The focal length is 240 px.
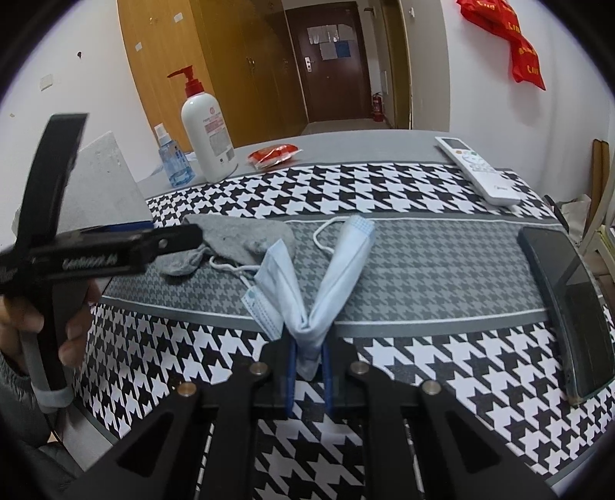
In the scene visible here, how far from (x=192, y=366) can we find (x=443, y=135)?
515 mm

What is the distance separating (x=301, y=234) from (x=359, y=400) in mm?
162

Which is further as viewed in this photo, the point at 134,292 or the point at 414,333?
the point at 134,292

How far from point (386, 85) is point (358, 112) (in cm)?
86.0

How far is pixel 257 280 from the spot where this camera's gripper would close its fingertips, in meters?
0.05

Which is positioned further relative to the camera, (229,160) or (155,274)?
(229,160)

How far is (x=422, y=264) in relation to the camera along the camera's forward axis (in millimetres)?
163

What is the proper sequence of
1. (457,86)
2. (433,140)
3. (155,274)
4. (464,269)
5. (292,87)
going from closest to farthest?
(464,269) < (155,274) < (433,140) < (457,86) < (292,87)

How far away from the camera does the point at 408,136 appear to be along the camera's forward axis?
358mm

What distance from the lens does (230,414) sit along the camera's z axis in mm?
56

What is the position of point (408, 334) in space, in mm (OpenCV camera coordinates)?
(61, 44, 129)

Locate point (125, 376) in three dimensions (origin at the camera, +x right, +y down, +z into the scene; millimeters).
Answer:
(-151, 95, 133)

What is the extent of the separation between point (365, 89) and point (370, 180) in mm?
3668

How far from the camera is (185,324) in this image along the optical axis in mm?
164

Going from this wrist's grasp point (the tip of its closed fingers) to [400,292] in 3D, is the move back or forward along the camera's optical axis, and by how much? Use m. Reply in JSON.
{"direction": "forward", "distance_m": 0.021}

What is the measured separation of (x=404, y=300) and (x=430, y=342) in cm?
3.5

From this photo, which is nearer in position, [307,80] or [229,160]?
[229,160]

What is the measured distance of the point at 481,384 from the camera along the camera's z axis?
9.4 cm

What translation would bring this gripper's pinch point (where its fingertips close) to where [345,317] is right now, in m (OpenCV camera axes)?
(0.023, -0.001, 0.017)

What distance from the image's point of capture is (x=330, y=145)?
36.3 centimetres

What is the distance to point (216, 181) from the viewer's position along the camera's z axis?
34.0 cm

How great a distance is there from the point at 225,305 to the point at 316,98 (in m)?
3.86

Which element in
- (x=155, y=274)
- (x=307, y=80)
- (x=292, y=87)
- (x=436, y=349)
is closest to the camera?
(x=436, y=349)

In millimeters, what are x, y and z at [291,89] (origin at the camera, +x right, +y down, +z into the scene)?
(-216, -2258, 2492)

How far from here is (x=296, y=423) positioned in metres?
0.10

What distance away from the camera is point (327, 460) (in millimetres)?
88

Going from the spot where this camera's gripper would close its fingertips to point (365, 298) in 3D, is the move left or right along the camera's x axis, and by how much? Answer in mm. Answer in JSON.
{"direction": "right", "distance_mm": 37}
